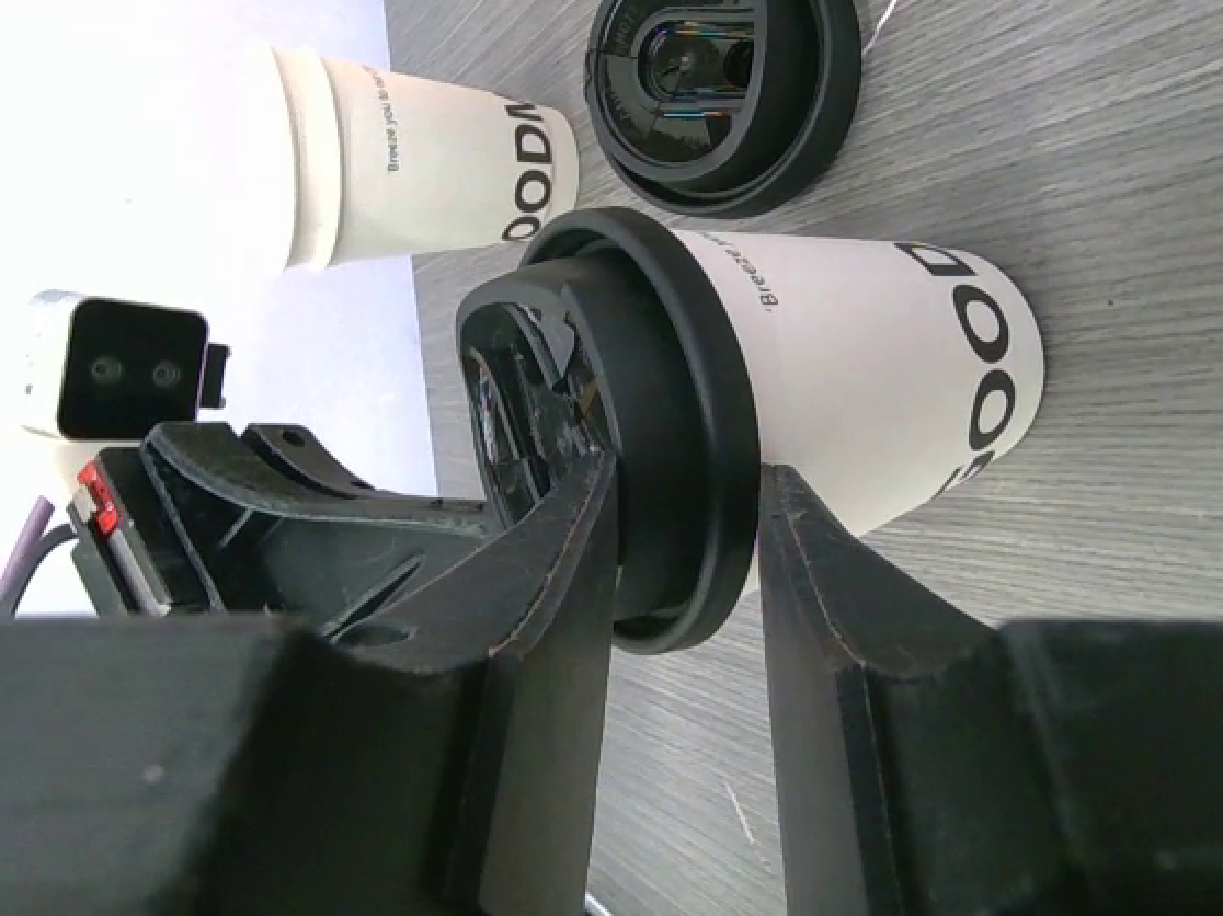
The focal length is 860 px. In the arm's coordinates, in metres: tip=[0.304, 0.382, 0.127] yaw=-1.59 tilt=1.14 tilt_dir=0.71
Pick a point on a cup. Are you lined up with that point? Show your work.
Cup: at (877, 382)
Going straight down, the gripper lands at: (905, 457)
Error right in the picture ≈ 0.004 m
Error up in the picture ≈ 0.017 m
Picture right, in the arm's axes = (cos(yaw), sin(yaw)) = (cos(-1.59), sin(-1.59)) = (-0.019, -1.000)
Picture up, in the arm's axes = (-sin(yaw), cos(yaw)) = (1.000, -0.019)
Move = error right * picture right + error up * picture up = 0.004 * (-0.019, -1.000) + 0.017 * (1.000, -0.019) = (0.017, -0.004) m
New position = tip + move = (0.304, 0.382) + (0.017, -0.004) = (0.321, 0.378) m
Length of the move = sqrt(0.017^2 + (-0.004)^2) = 0.017 m
Lined up (within 0.02 m)? 0.017 < 0.02, so yes
